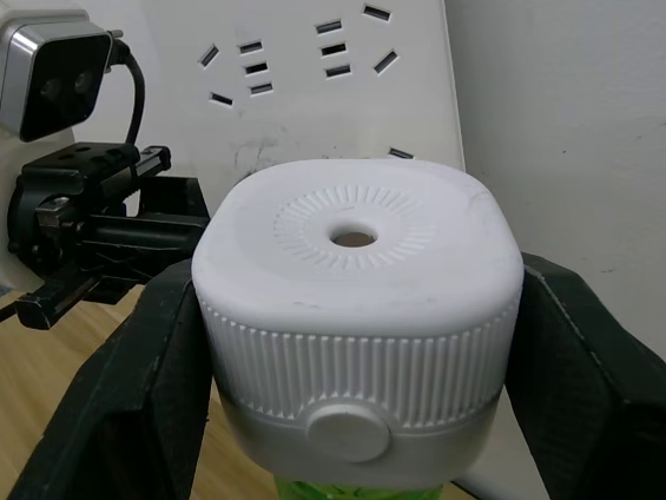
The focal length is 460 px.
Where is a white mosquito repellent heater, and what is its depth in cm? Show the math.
Pixel: (356, 287)
Edge pixels: (206, 329), (514, 329)
Size in pixels = 514 - 206 = 308 px
Physical size: about 4.9 cm
Distance from the camera = focal length * physical size / size in pixels = 460 * 4.9 / 308 = 7.3 cm
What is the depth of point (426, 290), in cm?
6.8
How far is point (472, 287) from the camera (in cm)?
6.8
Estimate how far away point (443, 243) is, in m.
0.08
